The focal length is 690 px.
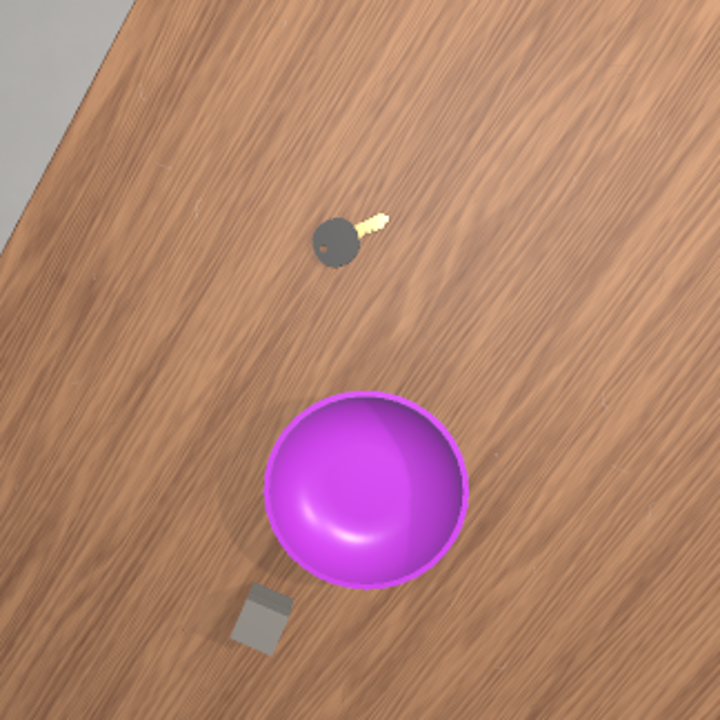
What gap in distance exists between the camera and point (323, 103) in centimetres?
38.4

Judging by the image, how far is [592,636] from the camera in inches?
15.59

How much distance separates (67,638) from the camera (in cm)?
40.1

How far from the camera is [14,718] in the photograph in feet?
1.325

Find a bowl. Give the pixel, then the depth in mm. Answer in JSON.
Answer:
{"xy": [365, 490], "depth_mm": 390}

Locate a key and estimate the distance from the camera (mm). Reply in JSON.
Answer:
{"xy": [343, 238], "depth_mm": 384}

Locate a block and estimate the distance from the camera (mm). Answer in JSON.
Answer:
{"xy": [263, 618], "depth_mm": 372}

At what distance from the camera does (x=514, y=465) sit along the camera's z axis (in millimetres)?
392

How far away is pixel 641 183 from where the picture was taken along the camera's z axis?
384mm

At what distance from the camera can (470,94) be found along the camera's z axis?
15.09 inches
